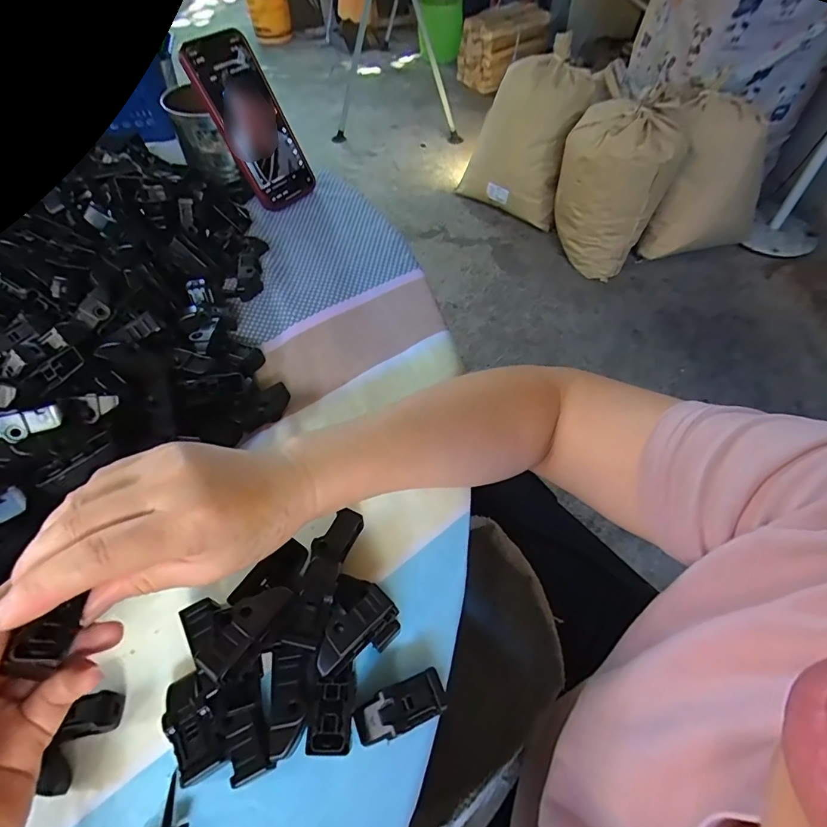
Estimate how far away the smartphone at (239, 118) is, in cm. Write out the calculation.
Opposite edges: (205, 35), (290, 204)
Real span across the view ~ 20.2 cm
Span in the image = sqrt((290 - 205)**2 + (204 - 35)**2) = 189 px
Focal length ~ 450 px
Distance from the camera = focal length * real span / span in the image = 450 * 20.2 / 189 = 48.1 cm
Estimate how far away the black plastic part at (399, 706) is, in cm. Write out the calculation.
Opposite edges: (356, 728), (443, 688)
Real span across the view ~ 5.1 cm
Span in the image = sqrt((443 - 356)**2 + (728 - 688)**2) = 96 px
Distance from the camera = focal length * real span / span in the image = 450 * 5.1 / 96 = 23.9 cm
